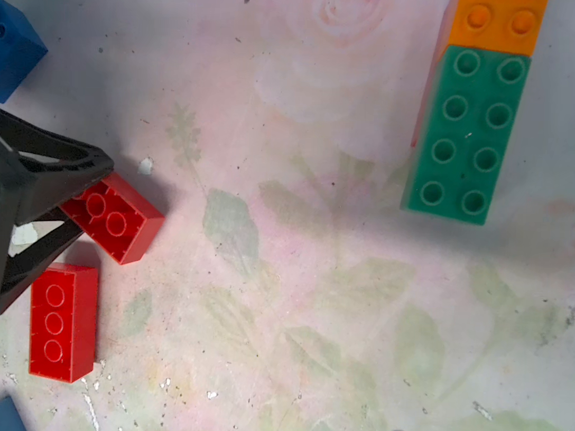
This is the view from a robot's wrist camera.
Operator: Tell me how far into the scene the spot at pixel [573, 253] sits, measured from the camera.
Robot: 18.5 cm
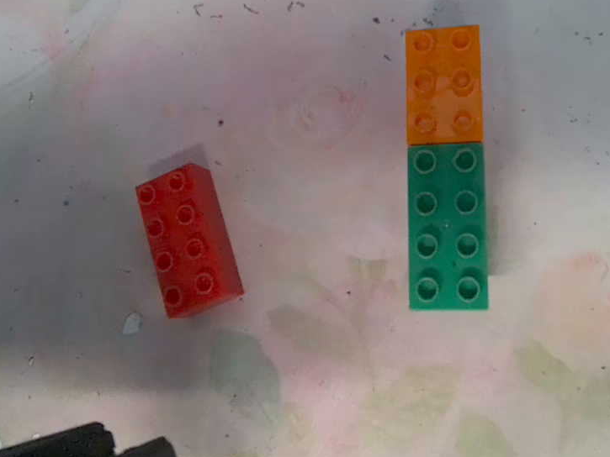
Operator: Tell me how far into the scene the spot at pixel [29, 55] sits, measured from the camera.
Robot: 35.2 cm
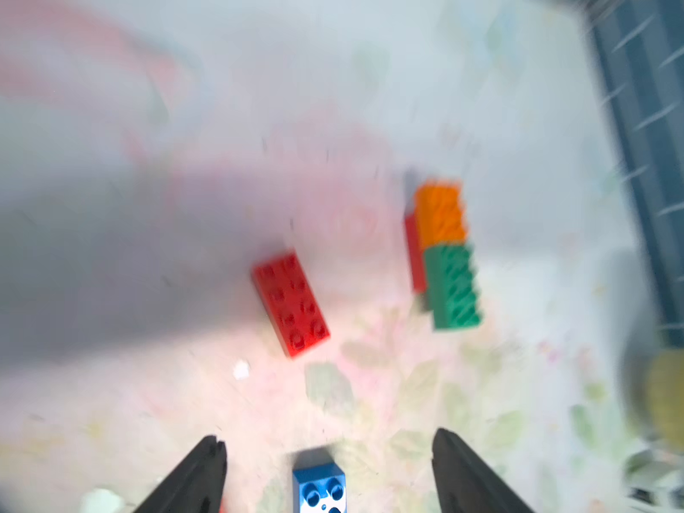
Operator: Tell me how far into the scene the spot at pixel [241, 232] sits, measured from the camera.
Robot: 19.9 cm
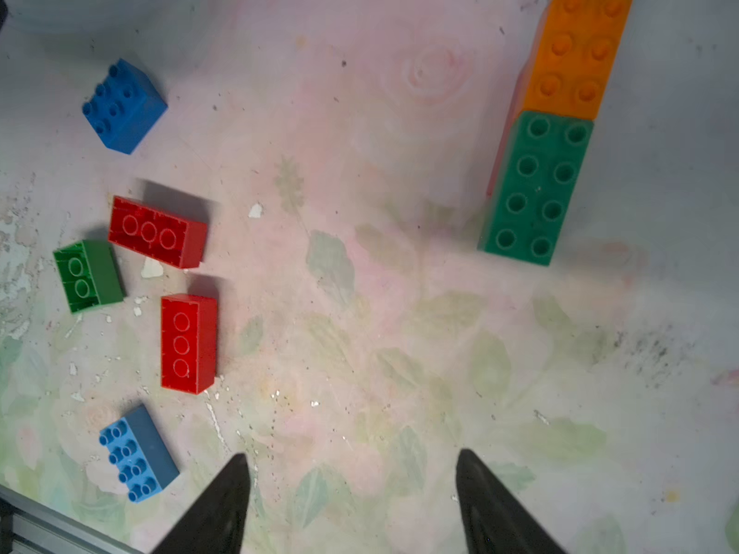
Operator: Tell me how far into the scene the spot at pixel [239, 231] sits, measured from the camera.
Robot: 22.6 cm
